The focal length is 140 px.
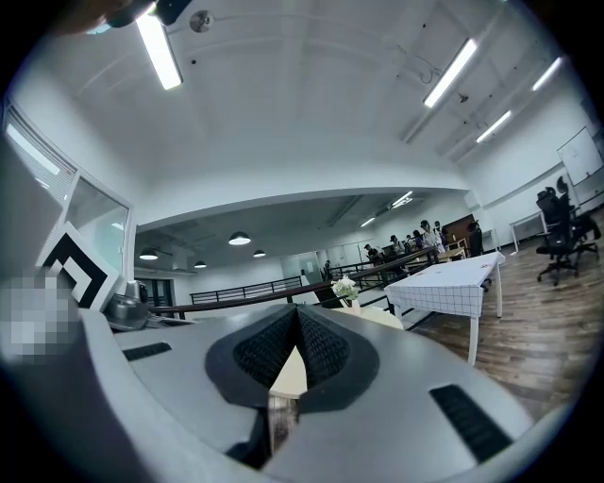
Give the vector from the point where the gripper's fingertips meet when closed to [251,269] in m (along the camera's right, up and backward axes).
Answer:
(-1.935, -1.236, -5.305)

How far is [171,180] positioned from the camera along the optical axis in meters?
1.379

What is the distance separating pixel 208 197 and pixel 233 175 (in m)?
0.382

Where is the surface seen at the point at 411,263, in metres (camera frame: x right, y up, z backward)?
(2.171, -0.531, -2.386)

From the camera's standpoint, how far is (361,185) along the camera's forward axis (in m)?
1.718

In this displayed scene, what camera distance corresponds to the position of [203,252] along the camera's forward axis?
202.57 inches

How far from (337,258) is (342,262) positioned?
0.865ft

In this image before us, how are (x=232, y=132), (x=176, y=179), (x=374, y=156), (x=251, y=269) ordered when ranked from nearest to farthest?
(x=176, y=179) < (x=232, y=132) < (x=374, y=156) < (x=251, y=269)

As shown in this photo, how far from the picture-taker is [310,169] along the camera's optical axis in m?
1.660

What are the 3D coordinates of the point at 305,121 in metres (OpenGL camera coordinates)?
(0.071, 1.763, -1.833)

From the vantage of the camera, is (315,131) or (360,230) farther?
(360,230)

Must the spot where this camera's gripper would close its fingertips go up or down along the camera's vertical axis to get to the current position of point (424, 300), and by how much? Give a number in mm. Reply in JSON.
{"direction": "down", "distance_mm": 474}

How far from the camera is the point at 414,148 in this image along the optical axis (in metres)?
2.292

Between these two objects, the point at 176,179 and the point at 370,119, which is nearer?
the point at 176,179

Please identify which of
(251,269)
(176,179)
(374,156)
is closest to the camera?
(176,179)

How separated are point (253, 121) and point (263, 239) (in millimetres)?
4256

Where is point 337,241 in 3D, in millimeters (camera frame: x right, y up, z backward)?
(1534, -178, -5862)

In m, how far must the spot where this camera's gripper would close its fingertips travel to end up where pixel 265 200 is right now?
1.545

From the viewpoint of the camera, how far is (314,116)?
176.7 cm

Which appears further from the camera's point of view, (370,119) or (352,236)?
(352,236)

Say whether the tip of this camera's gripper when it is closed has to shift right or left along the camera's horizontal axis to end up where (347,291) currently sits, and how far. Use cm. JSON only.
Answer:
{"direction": "right", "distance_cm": 33.3}

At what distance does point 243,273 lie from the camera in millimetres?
5323

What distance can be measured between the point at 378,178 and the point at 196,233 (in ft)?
16.657

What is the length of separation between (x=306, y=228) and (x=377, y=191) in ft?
13.012

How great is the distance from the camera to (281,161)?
1.630 m

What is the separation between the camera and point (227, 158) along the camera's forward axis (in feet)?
5.068

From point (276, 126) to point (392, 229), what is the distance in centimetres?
519.5
